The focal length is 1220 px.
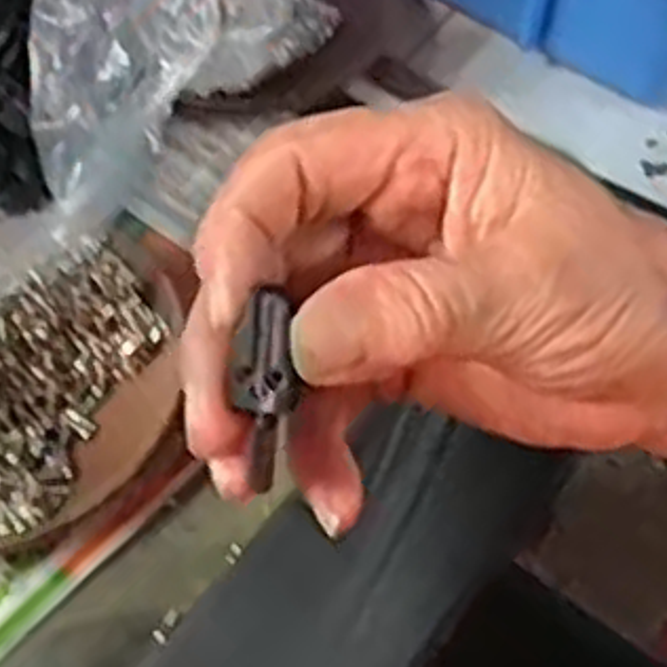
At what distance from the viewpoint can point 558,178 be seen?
261 millimetres

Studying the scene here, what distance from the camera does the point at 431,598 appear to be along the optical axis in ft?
1.039

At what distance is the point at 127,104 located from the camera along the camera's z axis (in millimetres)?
378

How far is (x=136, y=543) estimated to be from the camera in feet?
1.059

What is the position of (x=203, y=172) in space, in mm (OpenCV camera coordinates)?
(-44, -55, 412)

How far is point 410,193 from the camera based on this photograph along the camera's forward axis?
260 mm

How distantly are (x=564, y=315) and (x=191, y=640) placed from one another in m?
0.124

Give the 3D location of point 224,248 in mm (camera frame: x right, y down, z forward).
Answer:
(-22, -17, 240)

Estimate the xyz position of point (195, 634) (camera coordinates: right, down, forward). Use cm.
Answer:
(-3.3, 7.2, 30.3)

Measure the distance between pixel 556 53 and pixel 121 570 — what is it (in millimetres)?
253

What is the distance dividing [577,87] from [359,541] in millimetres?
207

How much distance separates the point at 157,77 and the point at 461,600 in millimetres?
183

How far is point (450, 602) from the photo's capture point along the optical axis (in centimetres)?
31.7

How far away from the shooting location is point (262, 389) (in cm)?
23.9

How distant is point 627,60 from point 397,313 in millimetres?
237

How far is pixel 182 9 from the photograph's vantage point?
0.379 m

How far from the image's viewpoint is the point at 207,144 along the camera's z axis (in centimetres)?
41.8
